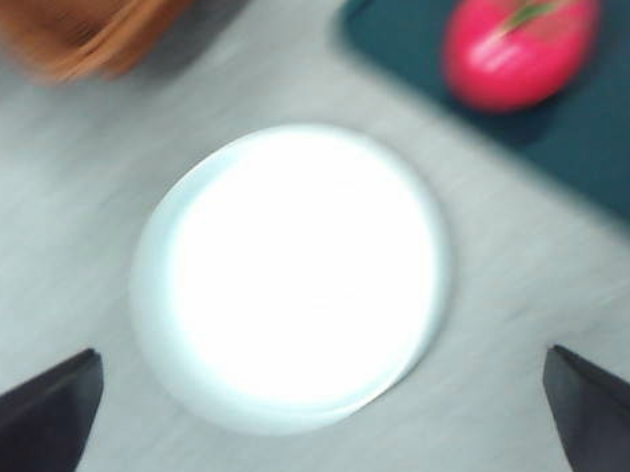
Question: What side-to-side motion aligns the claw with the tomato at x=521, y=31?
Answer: 109 mm to the right

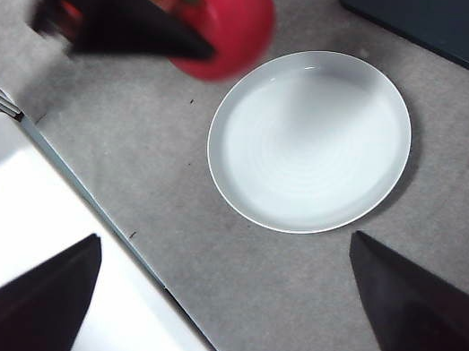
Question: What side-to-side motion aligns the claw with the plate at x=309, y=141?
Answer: 80 mm to the right

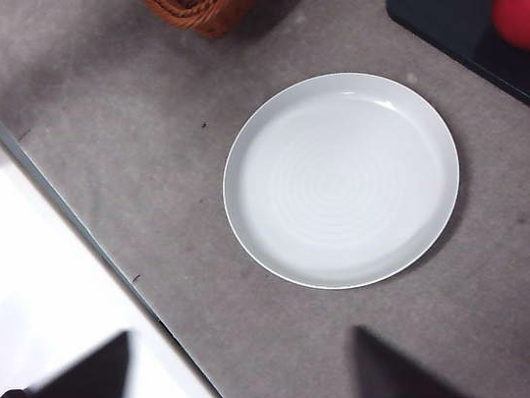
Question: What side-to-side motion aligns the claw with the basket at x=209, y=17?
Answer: 27 mm to the left

